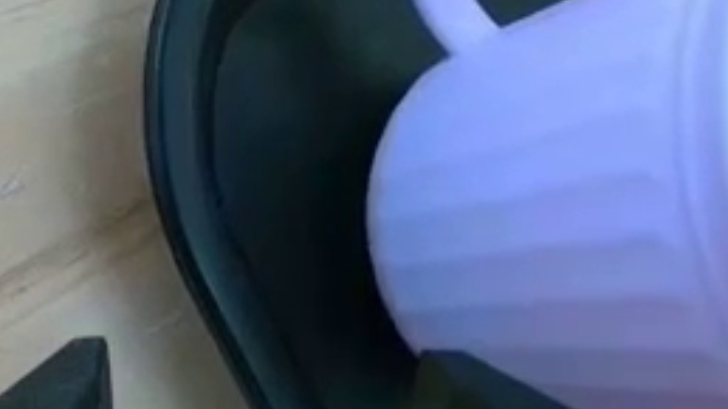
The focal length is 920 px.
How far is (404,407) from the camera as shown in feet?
0.655

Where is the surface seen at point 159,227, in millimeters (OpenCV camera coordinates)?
(-40, 4, 173)

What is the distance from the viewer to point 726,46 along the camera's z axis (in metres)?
0.127

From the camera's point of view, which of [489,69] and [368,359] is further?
[368,359]

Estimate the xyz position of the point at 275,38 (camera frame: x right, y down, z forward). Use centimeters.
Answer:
(-1.9, -3.5, 19.2)

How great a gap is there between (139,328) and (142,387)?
1.1cm

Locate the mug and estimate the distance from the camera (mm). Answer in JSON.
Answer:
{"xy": [678, 187], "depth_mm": 129}

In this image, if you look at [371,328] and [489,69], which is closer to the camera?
[489,69]

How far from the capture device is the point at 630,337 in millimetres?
140

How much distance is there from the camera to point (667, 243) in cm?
13.1

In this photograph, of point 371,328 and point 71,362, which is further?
point 371,328

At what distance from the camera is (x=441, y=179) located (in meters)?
0.165

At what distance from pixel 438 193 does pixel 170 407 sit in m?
0.064

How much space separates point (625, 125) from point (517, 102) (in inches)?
0.90

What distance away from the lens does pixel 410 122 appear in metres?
0.177

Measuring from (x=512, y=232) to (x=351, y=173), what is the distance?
0.056 meters

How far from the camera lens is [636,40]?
5.52 inches

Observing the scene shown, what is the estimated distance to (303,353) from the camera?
0.186 m
